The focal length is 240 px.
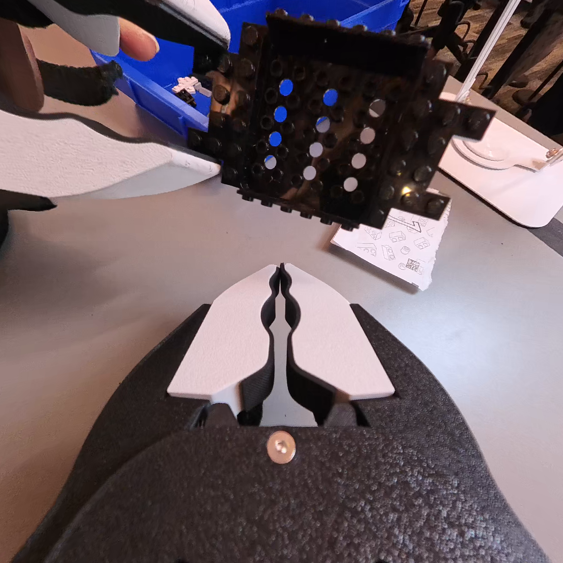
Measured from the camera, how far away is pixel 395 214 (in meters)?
0.251

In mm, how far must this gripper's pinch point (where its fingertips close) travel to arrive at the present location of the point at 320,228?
111

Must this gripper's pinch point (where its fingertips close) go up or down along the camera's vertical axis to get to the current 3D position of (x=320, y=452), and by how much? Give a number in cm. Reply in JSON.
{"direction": "down", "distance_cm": 4.3}

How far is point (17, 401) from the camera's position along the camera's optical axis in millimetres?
154

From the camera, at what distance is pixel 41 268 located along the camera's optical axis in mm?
194

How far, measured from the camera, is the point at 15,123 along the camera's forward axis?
6.4 cm

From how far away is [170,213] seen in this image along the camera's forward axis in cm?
22.9

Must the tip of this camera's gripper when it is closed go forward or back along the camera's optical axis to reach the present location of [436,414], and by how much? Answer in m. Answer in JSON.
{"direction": "back", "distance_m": 0.085}

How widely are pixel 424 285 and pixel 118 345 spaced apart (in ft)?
0.835

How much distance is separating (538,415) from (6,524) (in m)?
0.352

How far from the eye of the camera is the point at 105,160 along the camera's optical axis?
73 mm

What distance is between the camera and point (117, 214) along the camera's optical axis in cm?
22.3

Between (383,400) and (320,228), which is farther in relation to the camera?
(320,228)

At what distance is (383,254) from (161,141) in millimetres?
198

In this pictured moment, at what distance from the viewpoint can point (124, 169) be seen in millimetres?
76

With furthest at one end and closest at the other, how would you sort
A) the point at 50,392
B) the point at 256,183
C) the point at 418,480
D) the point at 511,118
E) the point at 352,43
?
the point at 511,118
the point at 50,392
the point at 256,183
the point at 352,43
the point at 418,480

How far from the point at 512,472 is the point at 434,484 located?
0.650ft

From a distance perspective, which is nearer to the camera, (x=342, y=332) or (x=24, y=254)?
(x=342, y=332)

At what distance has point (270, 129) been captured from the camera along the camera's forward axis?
0.283 ft

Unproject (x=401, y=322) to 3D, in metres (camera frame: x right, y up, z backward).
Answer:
(0.103, -0.035, -0.202)

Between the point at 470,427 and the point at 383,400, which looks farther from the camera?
the point at 470,427

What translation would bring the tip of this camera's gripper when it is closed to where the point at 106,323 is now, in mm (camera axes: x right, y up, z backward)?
(-134, -40, -36)

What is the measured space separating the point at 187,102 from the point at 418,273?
33.1 cm

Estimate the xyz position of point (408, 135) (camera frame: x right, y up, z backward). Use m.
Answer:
(0.038, 0.044, -0.071)

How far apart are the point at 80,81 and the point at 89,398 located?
7.42 inches

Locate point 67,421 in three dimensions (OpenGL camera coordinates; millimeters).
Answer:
(-138, -90, -152)

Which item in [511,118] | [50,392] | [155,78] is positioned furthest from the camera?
[511,118]
